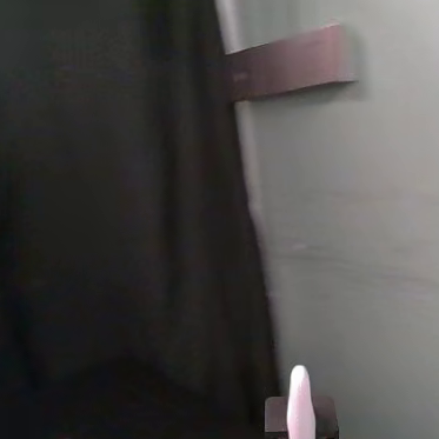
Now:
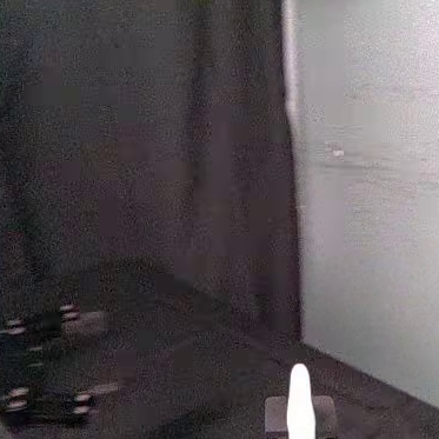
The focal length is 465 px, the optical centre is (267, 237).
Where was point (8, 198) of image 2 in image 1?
[7, 316]
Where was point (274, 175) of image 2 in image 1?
[246, 268]
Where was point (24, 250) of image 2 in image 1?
[22, 360]
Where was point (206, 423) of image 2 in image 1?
out of view
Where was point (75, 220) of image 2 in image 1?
[68, 328]
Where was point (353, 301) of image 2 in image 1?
[328, 377]
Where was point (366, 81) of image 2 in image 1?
[317, 187]
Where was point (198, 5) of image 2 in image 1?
[166, 132]
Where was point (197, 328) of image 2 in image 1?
[181, 427]
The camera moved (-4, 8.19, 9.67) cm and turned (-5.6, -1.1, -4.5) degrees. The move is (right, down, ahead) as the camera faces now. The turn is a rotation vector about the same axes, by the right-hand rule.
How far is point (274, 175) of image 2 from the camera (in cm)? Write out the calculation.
Match in image 1: (246, 268)
Lens distortion: small
Corrected for the turn = (246, 268) rotated by (5.6, 1.1, 4.5) degrees = (254, 221)
Parallax in y = 221 - 175 = 46 px
Pixels from centre = 221 - 237 = -16 px
Depth = (focal length × move down - pixels from centre × move ahead) / parallax = (465 × 8.19 - (-16) × 9.67) / 46 = (3808.35 - (-154.72)) / 46 = 3963.07 / 46 = 86.2 cm
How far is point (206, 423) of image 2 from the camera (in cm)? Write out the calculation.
Match in image 1: out of view, so can't triangulate
Estimated depth ≈ 47.5 cm
